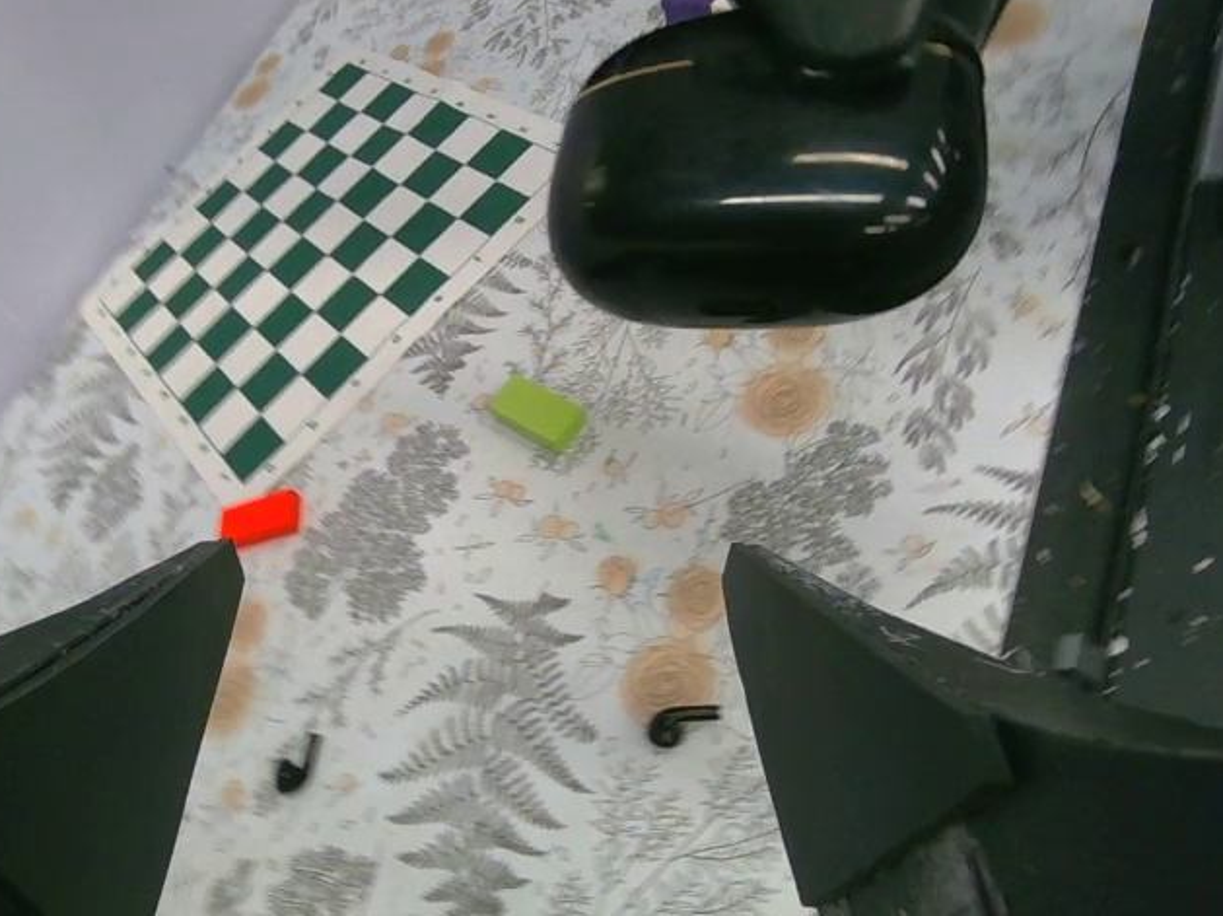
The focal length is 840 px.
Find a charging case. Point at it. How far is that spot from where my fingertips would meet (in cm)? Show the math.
Where the fingertips would meet: pixel (477, 563), depth ≈ 14.9 cm
Charging case: pixel (772, 168), depth ≈ 9.4 cm
Ahead = object depth - fingertip depth = 9.4 - 14.9 = -5.5 cm
Right of the fingertips ≈ 3.4 cm
Down from the fingertips ≈ -5.1 cm
Straight-line distance = √(ahead² + right² + down²) = √((-5.5)² + 3.4² + (-5.1)²) = 8.2 cm
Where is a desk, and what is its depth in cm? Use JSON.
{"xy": [440, 568], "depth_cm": 43.0}
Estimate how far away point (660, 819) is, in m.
0.33
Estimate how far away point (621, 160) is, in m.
0.10
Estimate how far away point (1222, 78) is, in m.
0.38
